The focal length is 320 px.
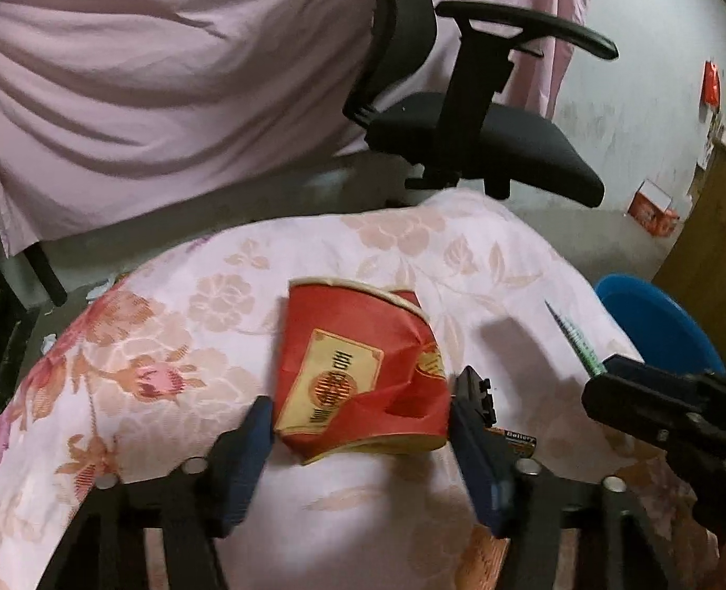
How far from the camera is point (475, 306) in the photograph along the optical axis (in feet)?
0.518

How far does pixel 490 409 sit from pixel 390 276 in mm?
82

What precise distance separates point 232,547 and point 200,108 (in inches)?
33.60

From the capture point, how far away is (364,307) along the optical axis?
0.130m

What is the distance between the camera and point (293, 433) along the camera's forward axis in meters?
0.100

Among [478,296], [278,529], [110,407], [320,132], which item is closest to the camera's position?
[278,529]

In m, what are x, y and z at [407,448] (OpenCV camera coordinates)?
(0.016, 0.055, 0.106)

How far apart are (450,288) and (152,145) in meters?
0.829

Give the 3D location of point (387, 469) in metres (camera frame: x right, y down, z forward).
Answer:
(0.010, 0.067, 0.111)

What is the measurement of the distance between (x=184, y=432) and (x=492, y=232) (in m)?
0.197

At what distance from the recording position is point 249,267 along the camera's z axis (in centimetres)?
16.5

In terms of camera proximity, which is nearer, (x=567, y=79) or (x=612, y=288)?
(x=612, y=288)

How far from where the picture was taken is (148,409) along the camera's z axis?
0.369 ft

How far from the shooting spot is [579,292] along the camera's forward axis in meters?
0.163

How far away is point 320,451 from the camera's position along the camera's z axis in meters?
0.096

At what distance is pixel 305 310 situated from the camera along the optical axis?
13.2 centimetres

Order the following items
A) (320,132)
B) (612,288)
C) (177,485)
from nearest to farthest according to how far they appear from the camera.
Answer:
(177,485)
(612,288)
(320,132)

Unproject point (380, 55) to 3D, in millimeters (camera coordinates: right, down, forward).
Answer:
(26, -356, 382)

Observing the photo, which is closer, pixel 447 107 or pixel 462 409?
pixel 462 409

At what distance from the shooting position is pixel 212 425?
11.4 cm

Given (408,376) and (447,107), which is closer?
(408,376)

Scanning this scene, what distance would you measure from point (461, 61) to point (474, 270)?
1.051 ft

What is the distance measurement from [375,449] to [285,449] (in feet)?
0.116
